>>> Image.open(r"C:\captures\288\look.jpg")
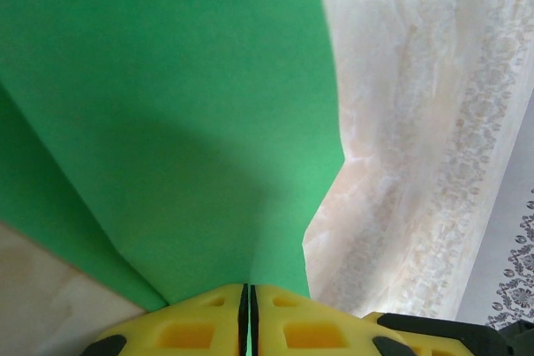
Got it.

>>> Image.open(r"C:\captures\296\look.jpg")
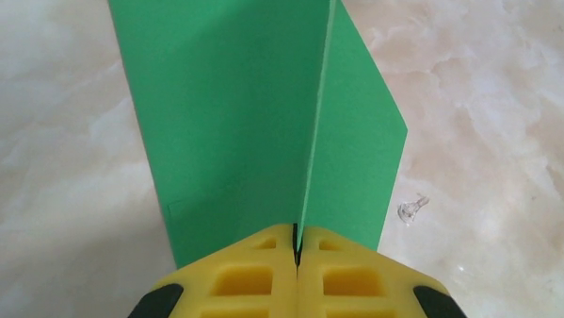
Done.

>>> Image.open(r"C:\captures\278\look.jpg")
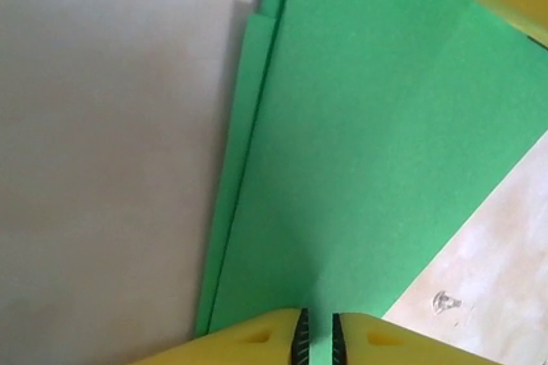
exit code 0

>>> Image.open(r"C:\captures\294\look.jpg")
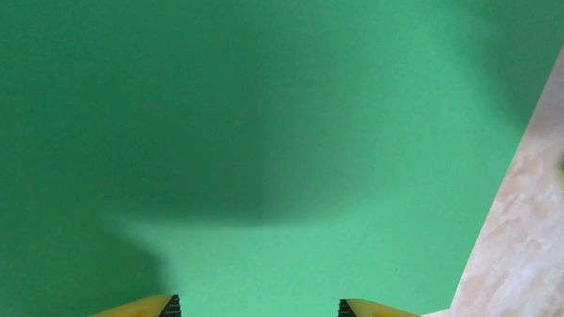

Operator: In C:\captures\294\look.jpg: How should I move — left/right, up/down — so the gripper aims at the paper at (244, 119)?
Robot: The move is 0.004 meters to the left and 0.045 meters up.
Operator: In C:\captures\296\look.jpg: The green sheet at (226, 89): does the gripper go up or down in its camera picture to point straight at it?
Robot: In the picture, up.
